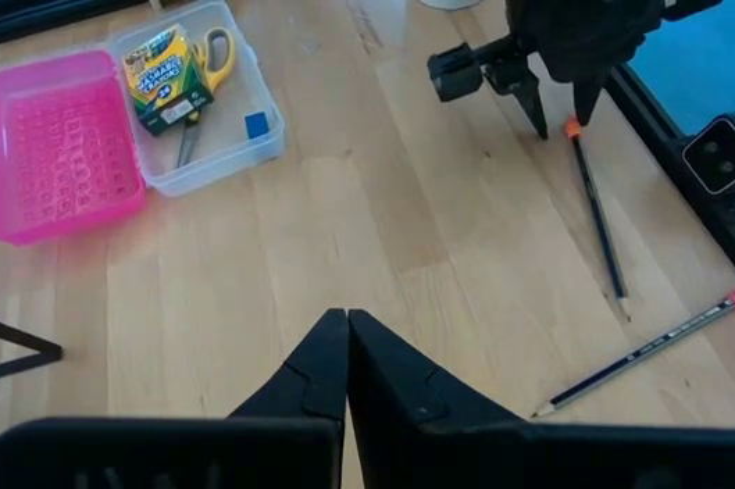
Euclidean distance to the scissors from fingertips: 16.5 inches
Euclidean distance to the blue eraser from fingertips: 14.2 inches
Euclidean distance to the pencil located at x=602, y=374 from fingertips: 10.8 inches
